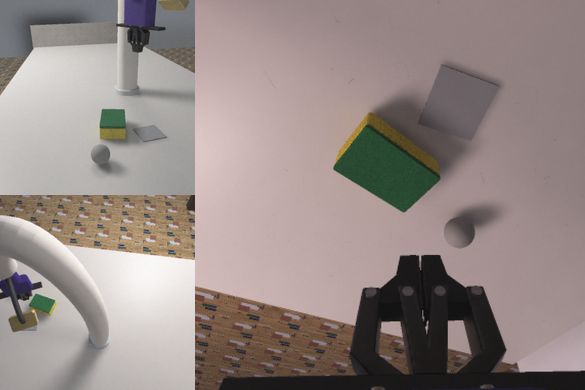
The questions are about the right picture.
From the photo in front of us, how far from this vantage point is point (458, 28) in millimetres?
253

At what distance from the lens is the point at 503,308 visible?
51.8 cm

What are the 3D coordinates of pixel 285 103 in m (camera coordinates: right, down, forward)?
(-0.104, -0.092, 0.301)

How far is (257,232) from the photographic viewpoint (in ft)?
1.364

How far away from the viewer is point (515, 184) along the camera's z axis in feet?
1.157

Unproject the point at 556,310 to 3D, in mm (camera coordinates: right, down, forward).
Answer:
(302, 209, 519)

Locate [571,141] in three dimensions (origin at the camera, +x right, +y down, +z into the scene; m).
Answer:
(0.200, -0.059, 0.315)

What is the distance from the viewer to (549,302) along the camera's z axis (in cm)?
50.3

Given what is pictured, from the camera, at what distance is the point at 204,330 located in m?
1.970

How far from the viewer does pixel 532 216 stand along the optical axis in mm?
383

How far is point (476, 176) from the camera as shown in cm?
34.7

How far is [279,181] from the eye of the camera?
0.361m
